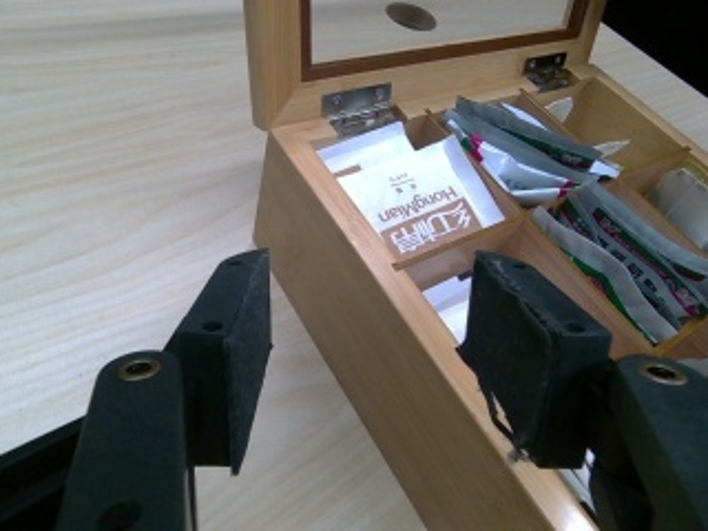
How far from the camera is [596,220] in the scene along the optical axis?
211 mm

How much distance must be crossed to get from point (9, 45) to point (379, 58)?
24.9 cm

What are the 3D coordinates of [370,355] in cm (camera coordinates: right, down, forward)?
(0.6, 3.4, 18.5)

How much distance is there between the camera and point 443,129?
8.87 inches

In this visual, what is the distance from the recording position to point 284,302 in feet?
0.774

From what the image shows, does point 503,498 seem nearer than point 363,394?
Yes

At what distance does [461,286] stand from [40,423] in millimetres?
174

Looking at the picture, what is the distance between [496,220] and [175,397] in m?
0.172

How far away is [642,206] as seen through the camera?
0.231 m

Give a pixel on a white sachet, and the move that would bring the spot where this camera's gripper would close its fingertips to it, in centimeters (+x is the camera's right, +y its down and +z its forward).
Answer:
(417, 204), offset (2.2, -3.3, 9.0)

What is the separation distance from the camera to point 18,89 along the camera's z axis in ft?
0.902

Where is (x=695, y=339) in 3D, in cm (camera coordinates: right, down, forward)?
(15.0, 3.3, 21.6)

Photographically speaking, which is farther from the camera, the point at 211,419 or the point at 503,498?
the point at 503,498

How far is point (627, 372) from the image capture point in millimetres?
69

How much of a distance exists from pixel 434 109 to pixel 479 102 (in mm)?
29

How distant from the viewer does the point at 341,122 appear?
0.212 meters

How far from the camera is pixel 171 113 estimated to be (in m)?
0.295
